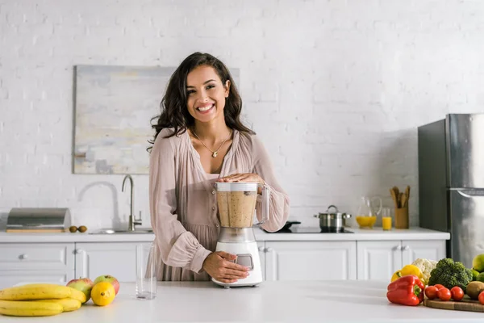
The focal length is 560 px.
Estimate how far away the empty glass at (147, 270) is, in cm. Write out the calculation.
Edge pixels: (146, 242), (146, 299)
True size ≈ 18.3 cm
Size in the image = 299 − 242 = 57 px
Depth = focal length × true size ÷ size in the image = 560 × 18.3 ÷ 57 = 179.8 cm
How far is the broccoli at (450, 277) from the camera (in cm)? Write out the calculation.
Edge pixels: (430, 272), (472, 280)
True size ≈ 14.0 cm
Size in the image = √((472 − 430)² + (280 − 272)²) = 43 px
Depth = focal length × true size ÷ size in the image = 560 × 14.0 ÷ 43 = 182.3 cm
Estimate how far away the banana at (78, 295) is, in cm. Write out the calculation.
Edge pixels: (70, 292), (86, 299)
True size ≈ 5.4 cm
Size in the image = √((86 − 70)² + (299 − 292)²) = 17 px
Depth = focal length × true size ÷ size in the image = 560 × 5.4 ÷ 17 = 177.9 cm
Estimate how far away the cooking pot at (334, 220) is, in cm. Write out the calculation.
Edge pixels: (313, 216), (351, 216)
True size ≈ 27.1 cm
Size in the image = 351 − 313 = 38 px
Depth = focal length × true size ÷ size in the image = 560 × 27.1 ÷ 38 = 399.4 cm
